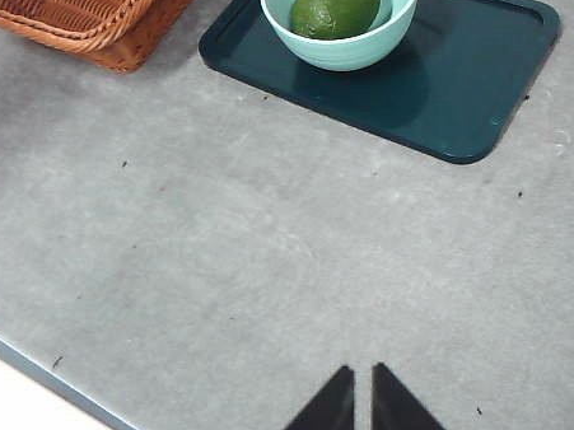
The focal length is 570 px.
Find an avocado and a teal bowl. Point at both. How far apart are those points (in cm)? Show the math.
Avocado: at (336, 0), depth ≈ 42.3 cm
Teal bowl: at (393, 22), depth ≈ 40.3 cm
Offset in the image plane ≈ 4.7 cm
Depth offset = 42.3 - 40.3 = 2.0 cm
Straight-line distance = √(offset in the image plane² + depth offset²) = √(4.7² + 2.0²) = 5.1 cm
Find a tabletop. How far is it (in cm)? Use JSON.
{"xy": [323, 261], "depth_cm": 39.1}
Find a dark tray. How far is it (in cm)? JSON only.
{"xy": [477, 71], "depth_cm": 44.4}
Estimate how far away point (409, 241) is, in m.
0.390
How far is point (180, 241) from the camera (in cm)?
41.1
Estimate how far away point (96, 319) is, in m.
0.392
